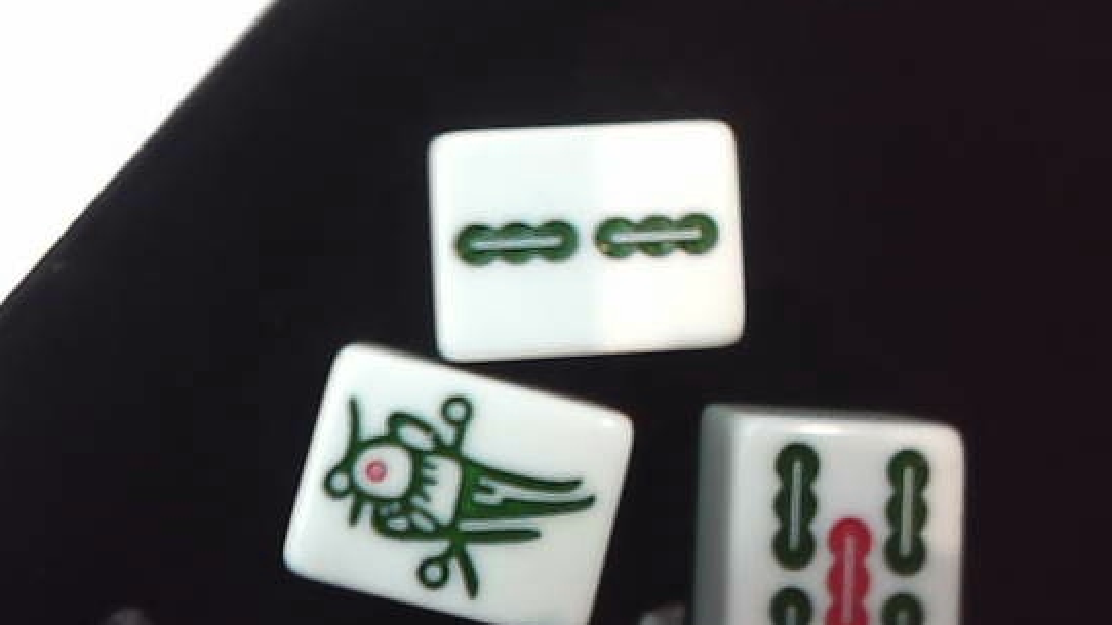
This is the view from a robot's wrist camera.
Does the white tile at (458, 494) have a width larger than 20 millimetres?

Yes.

